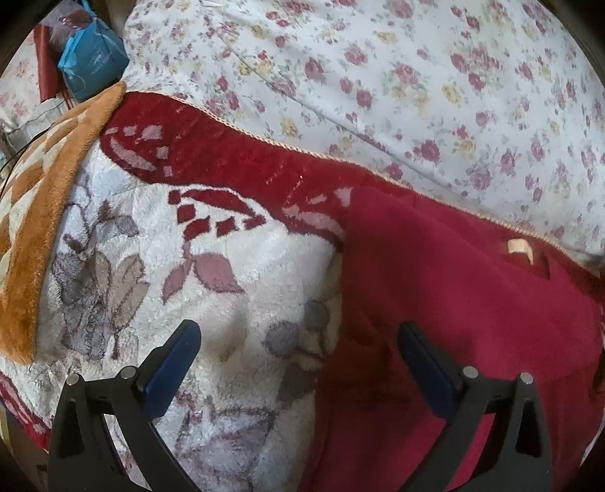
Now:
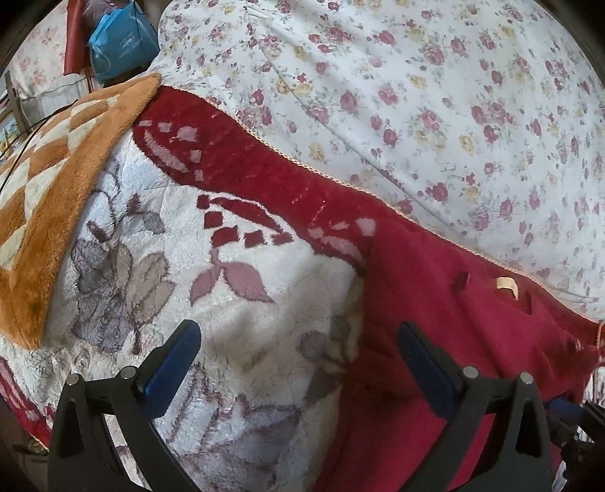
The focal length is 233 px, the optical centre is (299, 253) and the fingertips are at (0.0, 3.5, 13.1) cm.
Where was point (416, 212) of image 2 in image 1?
[407, 176]
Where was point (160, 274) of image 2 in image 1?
[136, 276]
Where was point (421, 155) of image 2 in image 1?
[401, 112]
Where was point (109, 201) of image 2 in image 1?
[81, 212]
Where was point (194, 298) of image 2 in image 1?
[166, 297]
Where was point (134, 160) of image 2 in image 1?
[102, 168]
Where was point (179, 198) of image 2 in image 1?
[148, 198]
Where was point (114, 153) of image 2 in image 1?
[83, 165]
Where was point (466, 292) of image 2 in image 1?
[469, 261]
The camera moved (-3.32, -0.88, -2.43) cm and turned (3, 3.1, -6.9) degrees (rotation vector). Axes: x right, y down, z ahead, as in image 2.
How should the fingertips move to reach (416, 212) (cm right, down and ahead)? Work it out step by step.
Match in image 1: (407, 176)
Lens distortion: significant, but it mostly cancels in the depth
Without the rotation = (407, 176) rotated by (-3, -3.1, 6.9) degrees = (398, 203)
Shift in x = 398 - 416 = -18 px
Pixels from centre = 398 - 299 = 99 px
Depth = (focal length * move right - pixels from centre * move ahead) / shift = (233 * (-3.32) - 99 * (-2.43)) / (-18) = (-773.56 - (-240.57)) / (-18) = -532.99 / (-18) = 29.6 cm
Right of the camera ~ 16.6 cm
Down from the camera ~ -5.8 cm
From the fingertips = (right, down, depth) - fingertips = (16.6, -5.8, 29.6) - (0.0, 3.5, 13.1) = (16.6, -9.3, 16.5) cm
Between the fingers? no
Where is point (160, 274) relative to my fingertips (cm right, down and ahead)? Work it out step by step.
Match in image 1: (136, 276)
Lens distortion: too large to triangulate
Estimated depth ~ 19.7 cm
Right of the camera ~ -13.6 cm
Down from the camera ~ 2.1 cm
From the fingertips = (right, down, depth) - fingertips = (-13.6, 2.1, 19.7) - (0.0, 3.5, 13.1) = (-13.6, -1.4, 6.6) cm
Between the fingers? no
